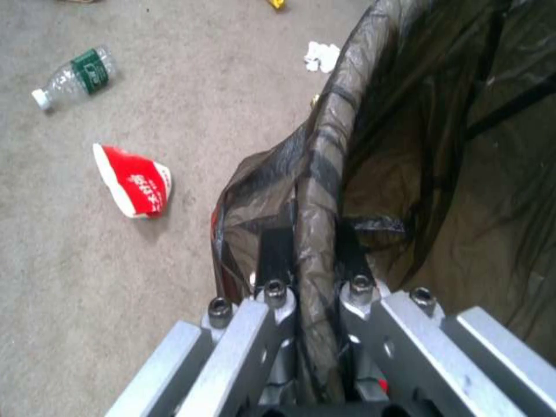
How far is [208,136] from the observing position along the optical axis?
0.636 meters

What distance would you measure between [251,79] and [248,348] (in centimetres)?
72.4

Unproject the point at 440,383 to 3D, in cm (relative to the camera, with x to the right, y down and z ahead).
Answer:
(3.8, 3.1, 6.8)

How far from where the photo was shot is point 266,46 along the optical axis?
82.3 centimetres

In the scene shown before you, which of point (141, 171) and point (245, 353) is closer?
point (245, 353)

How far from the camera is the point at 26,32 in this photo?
0.764 metres

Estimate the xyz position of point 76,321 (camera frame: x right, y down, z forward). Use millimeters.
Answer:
(-313, 127, 437)

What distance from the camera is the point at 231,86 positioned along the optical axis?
2.362ft

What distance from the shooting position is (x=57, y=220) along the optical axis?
0.512m

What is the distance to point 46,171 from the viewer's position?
56.0 centimetres

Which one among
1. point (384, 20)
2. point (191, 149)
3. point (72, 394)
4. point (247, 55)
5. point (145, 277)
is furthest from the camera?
point (247, 55)

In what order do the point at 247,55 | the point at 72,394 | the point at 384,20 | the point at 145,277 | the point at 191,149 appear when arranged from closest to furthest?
the point at 384,20
the point at 72,394
the point at 145,277
the point at 191,149
the point at 247,55

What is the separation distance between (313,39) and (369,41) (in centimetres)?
81.5

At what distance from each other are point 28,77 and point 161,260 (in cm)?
54.3

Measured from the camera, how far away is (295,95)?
731 millimetres

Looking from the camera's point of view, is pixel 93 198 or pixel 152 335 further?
pixel 93 198

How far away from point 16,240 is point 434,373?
2.127 ft

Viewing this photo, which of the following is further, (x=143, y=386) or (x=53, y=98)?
(x=53, y=98)

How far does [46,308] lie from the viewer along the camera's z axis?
443mm

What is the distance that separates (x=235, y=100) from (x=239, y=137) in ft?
0.322

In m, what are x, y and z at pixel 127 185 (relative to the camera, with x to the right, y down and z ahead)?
(-0.249, -0.031, 0.465)

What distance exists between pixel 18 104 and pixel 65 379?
52.2cm

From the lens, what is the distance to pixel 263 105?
702 mm
